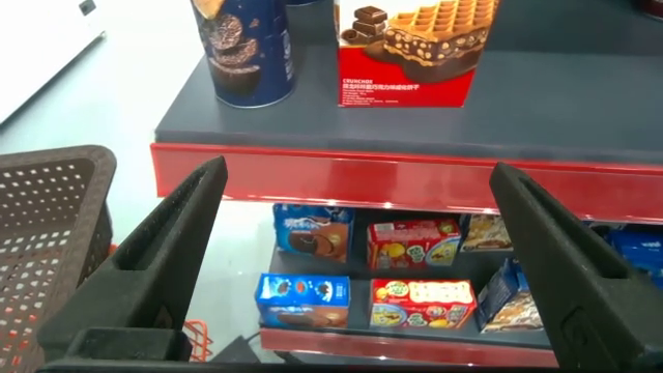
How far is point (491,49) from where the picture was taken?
31.4 cm.
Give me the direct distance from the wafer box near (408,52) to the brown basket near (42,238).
39.1 cm.
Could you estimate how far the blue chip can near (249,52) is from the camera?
22.9 cm.
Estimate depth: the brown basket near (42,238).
34.2 cm.
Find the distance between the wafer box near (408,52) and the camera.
22.5 cm.
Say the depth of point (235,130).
24.3 cm.
